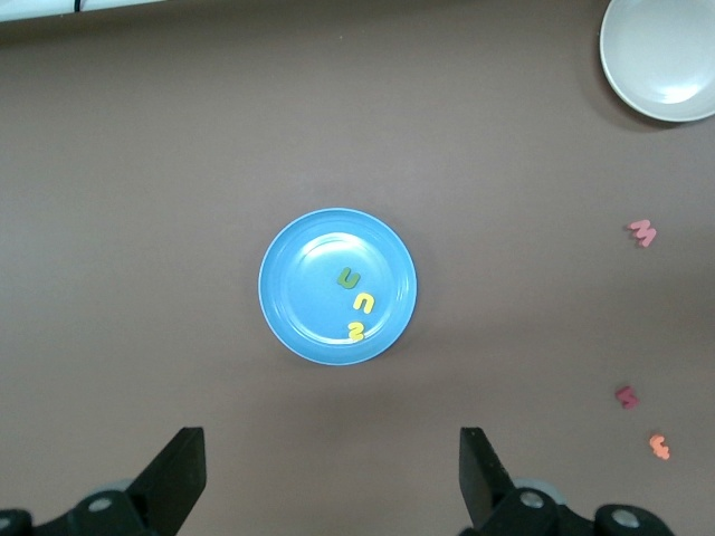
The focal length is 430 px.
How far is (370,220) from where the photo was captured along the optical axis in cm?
53.7

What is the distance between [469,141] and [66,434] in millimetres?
663

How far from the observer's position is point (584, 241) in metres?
0.562

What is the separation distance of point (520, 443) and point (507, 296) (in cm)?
19.8

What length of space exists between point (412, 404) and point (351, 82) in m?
0.428

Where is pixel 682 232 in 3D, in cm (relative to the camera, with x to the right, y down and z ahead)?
(41.9, -5.3, 56.0)

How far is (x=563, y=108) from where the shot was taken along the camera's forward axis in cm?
55.5

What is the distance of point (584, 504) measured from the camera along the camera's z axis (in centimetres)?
57.6

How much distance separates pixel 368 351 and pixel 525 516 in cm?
45.4

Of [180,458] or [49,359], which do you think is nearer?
[180,458]

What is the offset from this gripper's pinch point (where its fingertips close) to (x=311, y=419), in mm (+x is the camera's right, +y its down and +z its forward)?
(-56, 132, 409)

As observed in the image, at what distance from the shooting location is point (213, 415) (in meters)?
0.575

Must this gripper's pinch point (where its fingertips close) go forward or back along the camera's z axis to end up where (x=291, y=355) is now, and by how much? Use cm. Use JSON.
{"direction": "forward", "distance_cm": 40.6}

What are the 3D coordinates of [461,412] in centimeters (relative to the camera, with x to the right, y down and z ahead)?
(13.4, 18.5, 57.2)

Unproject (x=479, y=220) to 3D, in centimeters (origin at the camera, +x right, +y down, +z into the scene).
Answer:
(15.4, -6.8, 56.2)

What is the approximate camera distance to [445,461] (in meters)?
0.575

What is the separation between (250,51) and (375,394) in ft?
1.558

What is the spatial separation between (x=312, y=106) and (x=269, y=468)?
1.577 feet

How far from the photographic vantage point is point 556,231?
0.561m

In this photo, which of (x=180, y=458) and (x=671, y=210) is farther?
(x=671, y=210)

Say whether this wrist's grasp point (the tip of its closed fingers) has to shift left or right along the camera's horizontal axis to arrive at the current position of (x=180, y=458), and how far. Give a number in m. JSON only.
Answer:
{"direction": "left", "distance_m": 0.044}

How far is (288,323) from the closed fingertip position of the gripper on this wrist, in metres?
0.400

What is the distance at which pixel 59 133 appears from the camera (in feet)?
1.841

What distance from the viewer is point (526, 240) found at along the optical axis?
56.2cm
